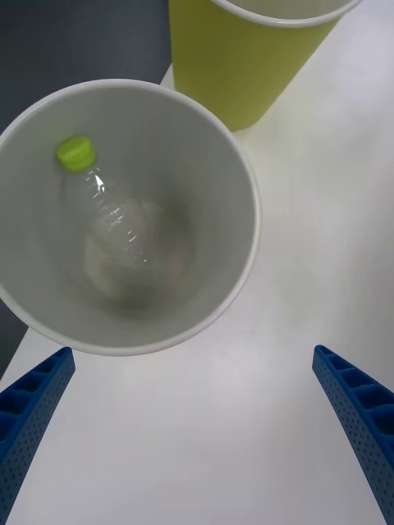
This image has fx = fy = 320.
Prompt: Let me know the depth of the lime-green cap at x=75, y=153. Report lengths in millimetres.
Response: about 279 millimetres

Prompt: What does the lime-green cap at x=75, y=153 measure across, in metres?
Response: about 0.033 metres

